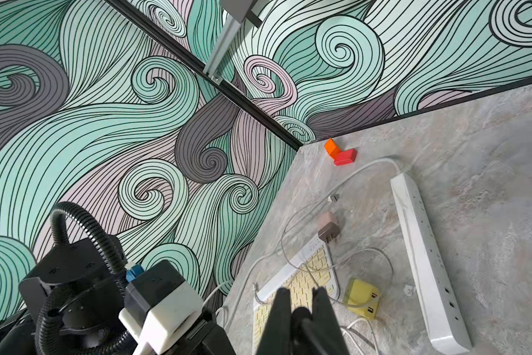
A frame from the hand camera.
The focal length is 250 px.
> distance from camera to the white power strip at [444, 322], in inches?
10.1 inches
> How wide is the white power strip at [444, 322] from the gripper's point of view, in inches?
1.6 inches
